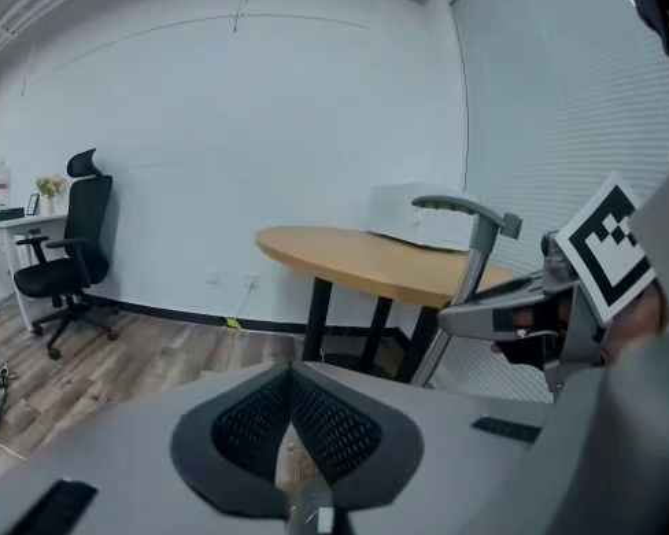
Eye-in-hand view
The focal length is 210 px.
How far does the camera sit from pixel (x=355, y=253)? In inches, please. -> About 20 inches.
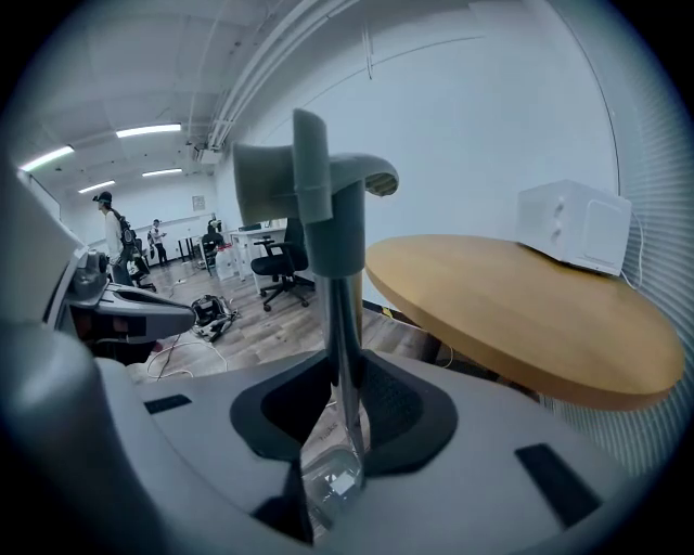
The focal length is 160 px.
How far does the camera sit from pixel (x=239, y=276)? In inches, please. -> About 97 inches.
